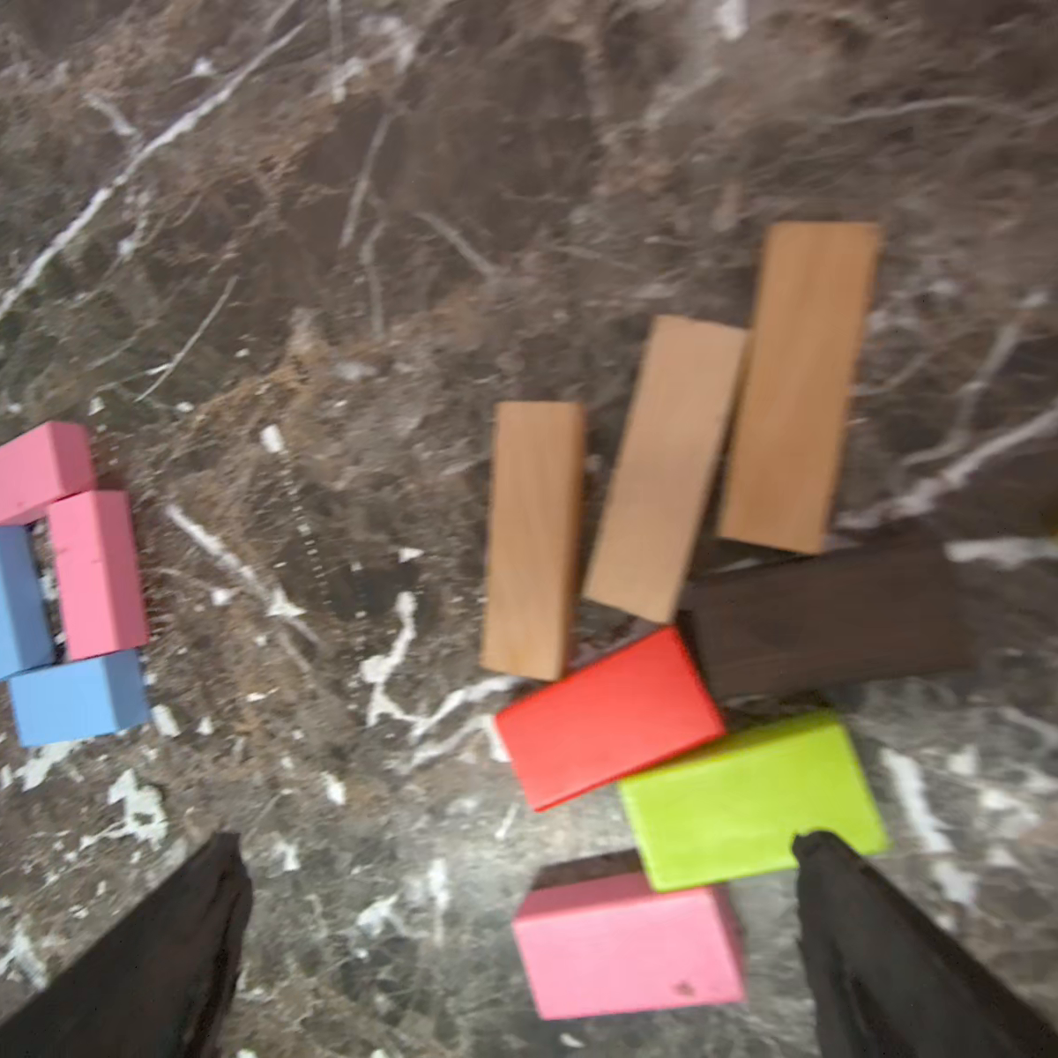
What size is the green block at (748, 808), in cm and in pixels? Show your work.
Actual size ≈ 6.0 cm
Endpoints: (636, 840), (863, 777)
Size in the image = sqrt((863 - 636)^2 + (840 - 777)^2) = 236 px
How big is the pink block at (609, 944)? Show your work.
Actual size ≈ 6.3 cm
Endpoints: (520, 953), (736, 932)
Size in the image = sqrt((736 - 520)^2 + (953 - 932)^2) = 217 px
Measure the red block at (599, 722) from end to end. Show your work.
Actual size ≈ 5.9 cm
Endpoints: (511, 761), (699, 679)
Size in the image = sqrt((699 - 511)^2 + (761 - 679)^2) = 205 px
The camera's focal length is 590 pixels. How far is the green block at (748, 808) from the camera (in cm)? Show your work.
Depth = focal length * actual size / size in the image = 590 * 6.0 / 236 = 15.0 cm
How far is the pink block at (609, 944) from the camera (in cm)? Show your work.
Depth = focal length * actual size / size in the image = 590 * 6.3 / 217 = 17.1 cm
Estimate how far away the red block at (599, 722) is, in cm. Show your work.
Depth = focal length * actual size / size in the image = 590 * 5.9 / 205 = 17.0 cm
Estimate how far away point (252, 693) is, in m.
0.229
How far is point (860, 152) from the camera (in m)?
0.153
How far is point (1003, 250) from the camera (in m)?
0.144
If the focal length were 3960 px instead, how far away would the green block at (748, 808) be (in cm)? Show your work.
Depth = focal length * actual size / size in the image = 3960 * 6.0 / 236 = 100.7 cm
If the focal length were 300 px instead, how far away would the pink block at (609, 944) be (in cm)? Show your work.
Depth = focal length * actual size / size in the image = 300 * 6.3 / 217 = 8.7 cm
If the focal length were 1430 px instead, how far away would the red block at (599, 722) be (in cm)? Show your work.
Depth = focal length * actual size / size in the image = 1430 * 5.9 / 205 = 41.2 cm
